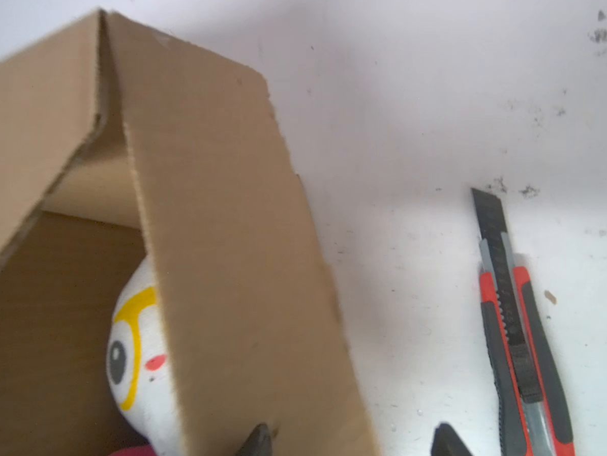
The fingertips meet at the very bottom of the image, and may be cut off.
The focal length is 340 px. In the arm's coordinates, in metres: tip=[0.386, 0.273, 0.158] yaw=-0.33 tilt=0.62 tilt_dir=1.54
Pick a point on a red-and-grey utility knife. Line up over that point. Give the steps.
Red-and-grey utility knife: pixel (521, 368)
Spot straight below the gripper: (393, 351)
Offset right in the picture ≈ 0.078 m
Offset up in the picture ≈ -0.005 m
Picture right, in the arm's axes = (cos(yaw), sin(yaw)) = (cos(-0.33), sin(-0.33)) = (0.946, -0.324)
Picture up, in the arm's axes = (-sin(yaw), cos(yaw)) = (0.324, 0.946)
Move = offset right × picture right + offset up × picture up = 0.078 × (0.946, -0.324) + (-0.005) × (0.324, 0.946) = (0.072, -0.030) m
Goal = tip + move = (0.386, 0.273) + (0.072, -0.030) = (0.458, 0.243) m
Length of the move = √(0.072² + (-0.030)²) = 0.078 m
Lined up already (within 0.02 m)? 0.078 ≥ 0.02, so no
